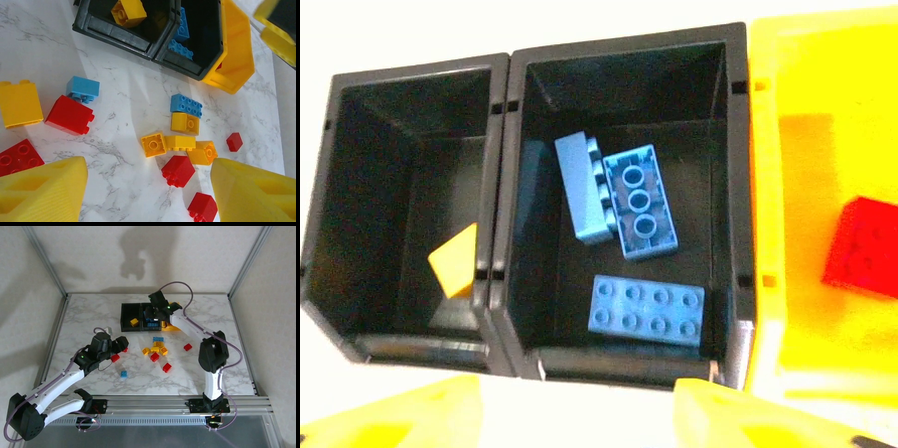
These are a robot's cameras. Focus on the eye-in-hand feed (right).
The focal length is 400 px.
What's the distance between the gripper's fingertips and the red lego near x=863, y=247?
about 0.190 m
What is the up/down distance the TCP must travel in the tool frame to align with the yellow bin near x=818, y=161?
up by 0.019 m
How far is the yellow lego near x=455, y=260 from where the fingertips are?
about 0.175 m
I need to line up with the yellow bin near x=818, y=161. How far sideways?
right by 0.143 m
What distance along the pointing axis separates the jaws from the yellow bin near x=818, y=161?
about 0.167 m
